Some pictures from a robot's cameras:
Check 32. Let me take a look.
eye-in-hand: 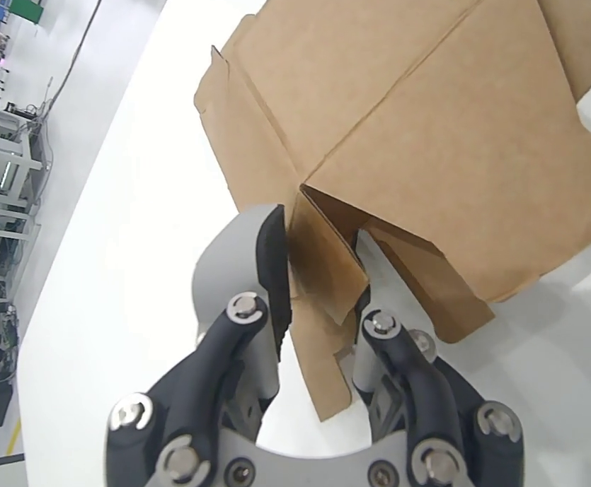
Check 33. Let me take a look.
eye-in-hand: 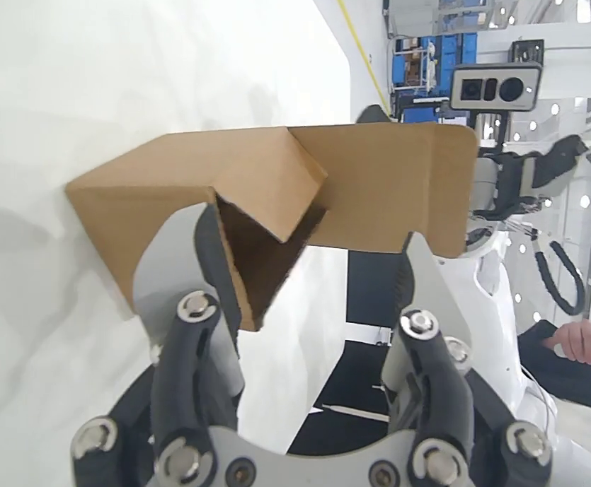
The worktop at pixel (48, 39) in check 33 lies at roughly 15 centimetres from the camera.
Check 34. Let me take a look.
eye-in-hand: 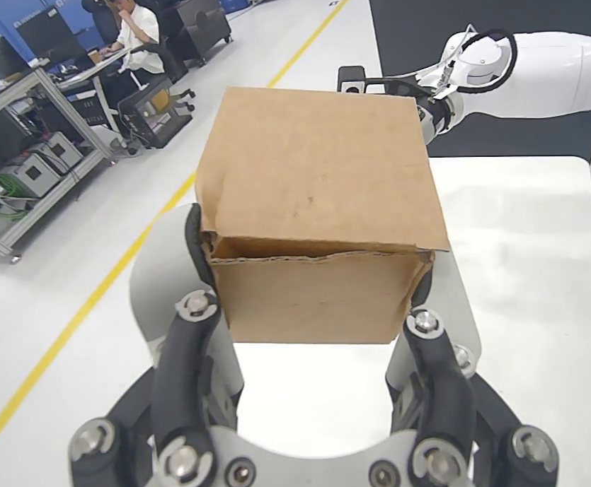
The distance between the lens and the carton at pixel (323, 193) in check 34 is 10 centimetres.
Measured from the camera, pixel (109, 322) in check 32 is 31 centimetres away.
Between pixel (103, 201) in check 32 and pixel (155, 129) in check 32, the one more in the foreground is pixel (155, 129) in check 32.
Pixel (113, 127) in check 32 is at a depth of 37 centimetres.
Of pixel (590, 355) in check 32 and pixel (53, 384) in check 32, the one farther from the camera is pixel (53, 384) in check 32.
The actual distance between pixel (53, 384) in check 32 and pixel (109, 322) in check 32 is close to 16 centimetres.
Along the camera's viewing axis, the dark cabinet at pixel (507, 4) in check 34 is 90 centimetres out.
